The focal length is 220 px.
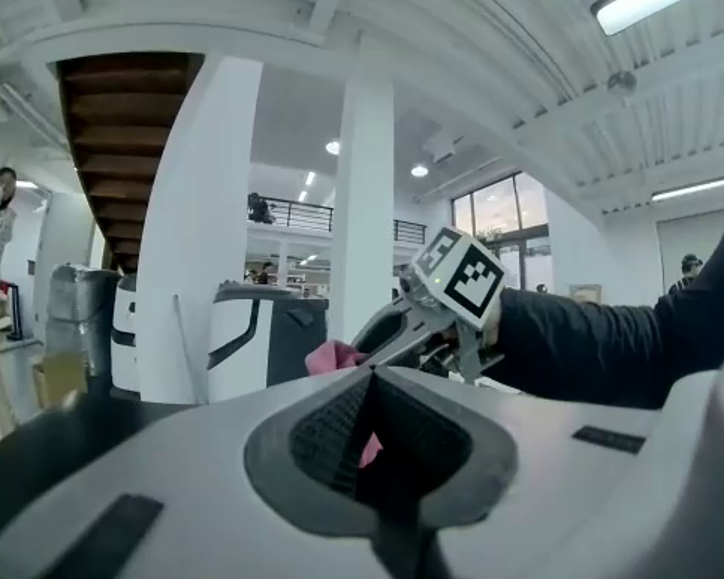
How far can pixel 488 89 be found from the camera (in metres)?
1.212

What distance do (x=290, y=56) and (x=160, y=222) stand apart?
3.829ft

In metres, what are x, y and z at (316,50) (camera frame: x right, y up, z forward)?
(-0.274, 1.332, 0.840)

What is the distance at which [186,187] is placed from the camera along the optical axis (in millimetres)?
968

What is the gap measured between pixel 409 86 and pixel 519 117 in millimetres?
1245

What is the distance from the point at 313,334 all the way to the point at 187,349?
0.781 m

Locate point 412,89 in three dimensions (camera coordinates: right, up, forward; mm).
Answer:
(325, 1291, 1102)

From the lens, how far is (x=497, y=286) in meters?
0.197

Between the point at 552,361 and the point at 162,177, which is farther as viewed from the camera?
the point at 162,177

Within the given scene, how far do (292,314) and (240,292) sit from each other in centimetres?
32.9

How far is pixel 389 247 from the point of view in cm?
97.8

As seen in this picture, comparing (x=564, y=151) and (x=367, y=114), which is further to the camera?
(x=564, y=151)

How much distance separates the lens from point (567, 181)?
2.183 metres

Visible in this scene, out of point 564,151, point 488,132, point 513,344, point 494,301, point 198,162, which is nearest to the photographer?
point 494,301

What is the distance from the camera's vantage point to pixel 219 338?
119.2 centimetres

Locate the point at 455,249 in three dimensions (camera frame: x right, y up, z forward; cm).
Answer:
(8.5, 3.5, 19.3)

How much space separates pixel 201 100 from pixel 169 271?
0.920m

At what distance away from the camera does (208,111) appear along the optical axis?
932mm

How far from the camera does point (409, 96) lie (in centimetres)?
117.1

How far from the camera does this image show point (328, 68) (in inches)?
38.32

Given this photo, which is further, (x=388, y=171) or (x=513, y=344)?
(x=388, y=171)

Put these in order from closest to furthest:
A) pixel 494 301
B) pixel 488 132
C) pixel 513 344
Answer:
pixel 494 301 < pixel 513 344 < pixel 488 132
